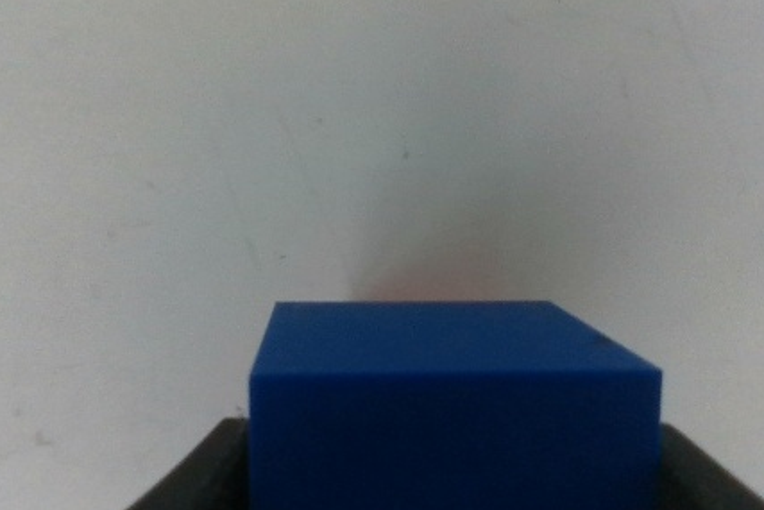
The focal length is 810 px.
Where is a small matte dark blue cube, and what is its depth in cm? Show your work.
Location: (455, 417)
Endpoints: (251, 450), (657, 450)
Span in pixels = 657 - 251 = 406 px
Physical span ~ 5.5 cm
Depth = focal length * physical span / span in pixels = 810 * 5.5 / 406 = 11.0 cm
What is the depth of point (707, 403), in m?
0.253
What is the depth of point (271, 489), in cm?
11.1
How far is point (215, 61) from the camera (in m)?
0.252
